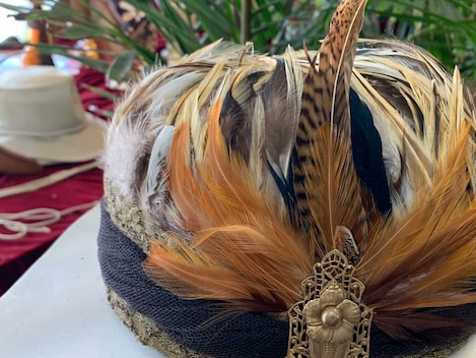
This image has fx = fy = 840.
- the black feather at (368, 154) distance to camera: 42.1 cm
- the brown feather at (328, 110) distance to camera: 40.8 cm
